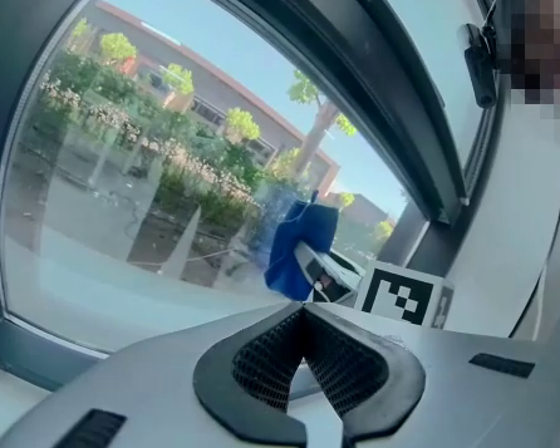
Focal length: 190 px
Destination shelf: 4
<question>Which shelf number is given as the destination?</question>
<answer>The destination is shelf 4.</answer>
<question>Work out which of the point at 298,162 and the point at 298,282 is closer to the camera.</question>
<answer>The point at 298,282</answer>
<question>How far away does the cloth located at 298,247 sit from the point where this was shot?</question>
<answer>Approx. 25.6 cm</answer>
<question>Depth to the point at 305,48, please.</question>
<answer>Approx. 19.2 cm</answer>
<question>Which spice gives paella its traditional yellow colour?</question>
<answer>Saffron</answer>
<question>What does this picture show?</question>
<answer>A gripper with black textured fingers is in front of a window, with a blue cloth and a black-and-white square marker nearby and plants and a building outside.</answer>
